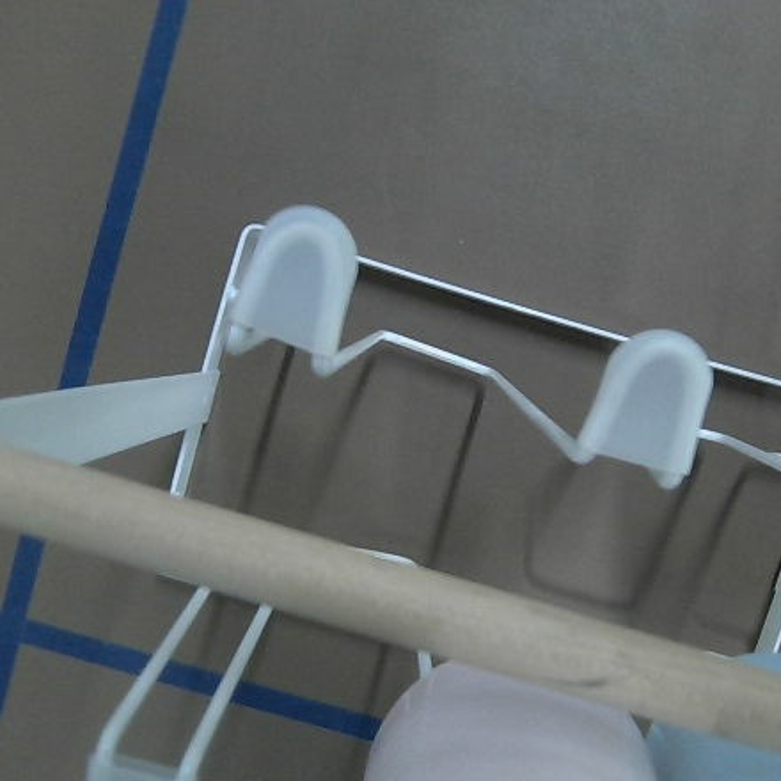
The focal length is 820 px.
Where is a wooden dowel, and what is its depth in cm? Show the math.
Position in the image: (107, 515)
Edge pixels: (469, 662), (491, 587)
Apparent size = √((491 − 469)² + (662 − 587)²) = 78 px
Real size ≈ 1.3 cm
Distance from the camera = focal length × real size ÷ apparent size = 820 × 1.3 ÷ 78 = 13.7 cm
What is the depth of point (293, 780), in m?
0.320
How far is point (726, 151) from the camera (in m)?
0.299
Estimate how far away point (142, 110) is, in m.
0.299
